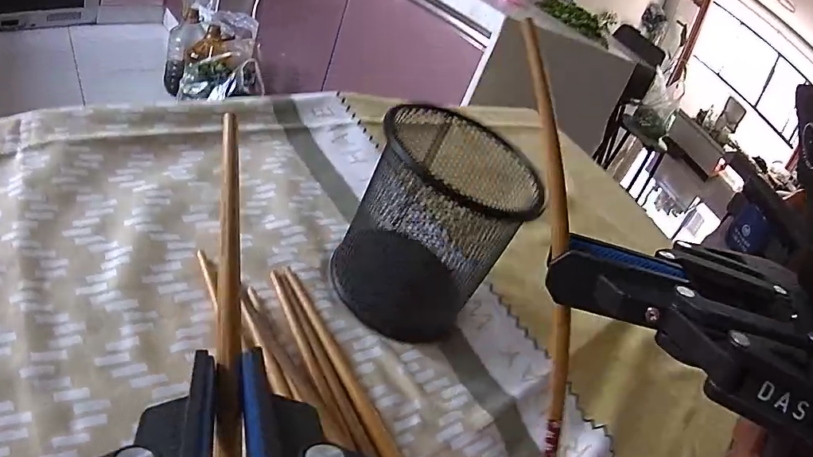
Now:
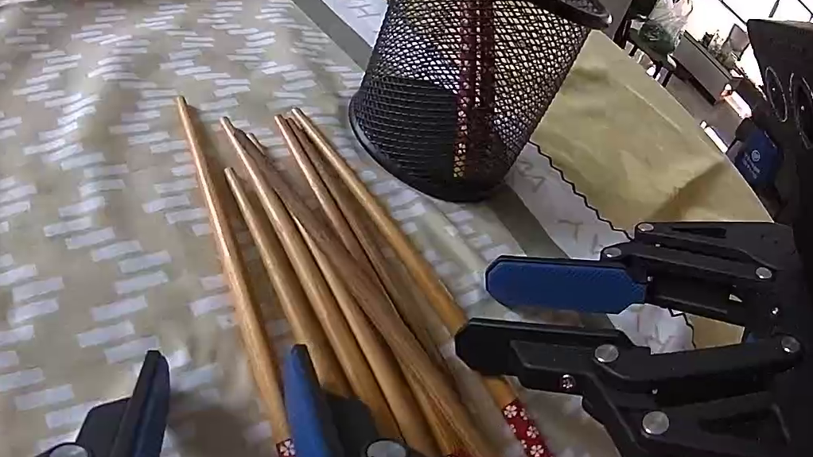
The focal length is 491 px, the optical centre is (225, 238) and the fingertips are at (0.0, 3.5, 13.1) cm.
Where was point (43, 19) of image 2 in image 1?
[83, 159]
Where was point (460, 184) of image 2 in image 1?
[415, 328]
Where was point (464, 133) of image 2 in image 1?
[422, 286]
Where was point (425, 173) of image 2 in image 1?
[387, 319]
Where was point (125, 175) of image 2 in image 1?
[154, 319]
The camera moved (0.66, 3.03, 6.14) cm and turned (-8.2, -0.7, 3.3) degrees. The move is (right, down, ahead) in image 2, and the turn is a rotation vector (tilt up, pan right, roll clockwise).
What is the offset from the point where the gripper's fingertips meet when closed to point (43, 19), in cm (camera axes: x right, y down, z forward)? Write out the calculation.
Same point in image 1: (83, 159)
Lens distortion: too large to triangulate
Depth by eye ≈ 23.4 cm
Right of the camera ≈ -9.9 cm
Down from the camera ≈ -11.9 cm
From the fingertips = (right, down, depth) − fingertips = (-9.9, -11.9, 23.4) − (0.0, 3.5, 13.1) = (-9.9, -15.4, 10.3) cm
Between the fingers? no
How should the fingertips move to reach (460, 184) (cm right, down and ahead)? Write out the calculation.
Same point in image 1: (415, 328)
Lens distortion: too large to triangulate
Depth by eye ≈ 18.6 cm
Right of the camera ≈ 9.8 cm
Down from the camera ≈ -2.2 cm
From the fingertips = (right, down, depth) − fingertips = (9.8, -2.2, 18.6) − (0.0, 3.5, 13.1) = (9.8, -5.7, 5.5) cm
Between the fingers? no
